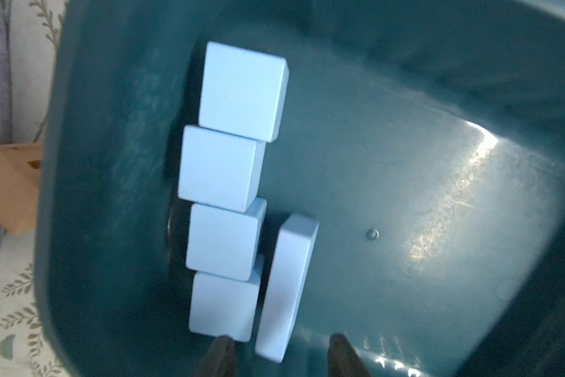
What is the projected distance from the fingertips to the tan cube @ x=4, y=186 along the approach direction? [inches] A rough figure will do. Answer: 2
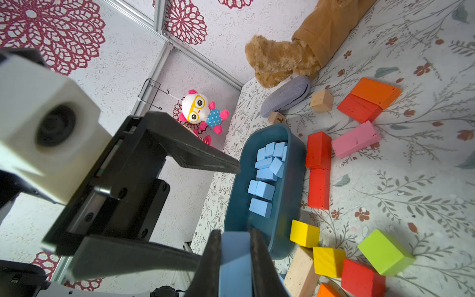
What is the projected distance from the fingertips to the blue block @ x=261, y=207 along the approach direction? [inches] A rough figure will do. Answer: 8
